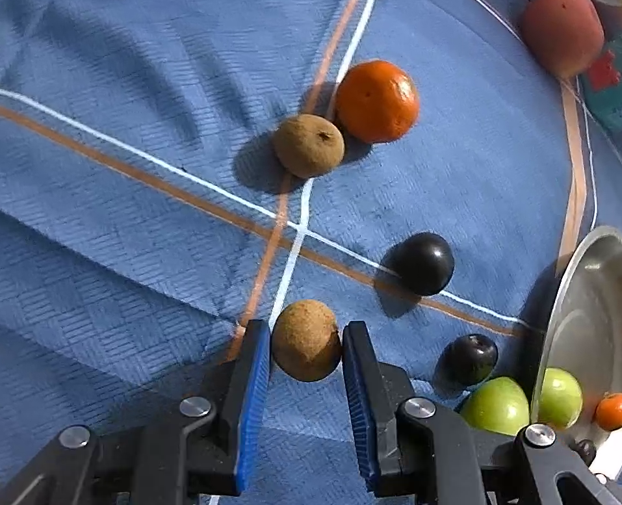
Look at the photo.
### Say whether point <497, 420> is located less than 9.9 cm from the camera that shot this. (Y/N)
N

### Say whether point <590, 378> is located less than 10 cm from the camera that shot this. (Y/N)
N

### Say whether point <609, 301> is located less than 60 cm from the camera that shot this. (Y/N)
Y

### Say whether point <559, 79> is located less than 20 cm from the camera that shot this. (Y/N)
N

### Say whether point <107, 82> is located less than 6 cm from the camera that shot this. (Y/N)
N

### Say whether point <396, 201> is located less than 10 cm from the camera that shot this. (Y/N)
N

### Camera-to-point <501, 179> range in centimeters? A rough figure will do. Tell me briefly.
Around 22 cm.

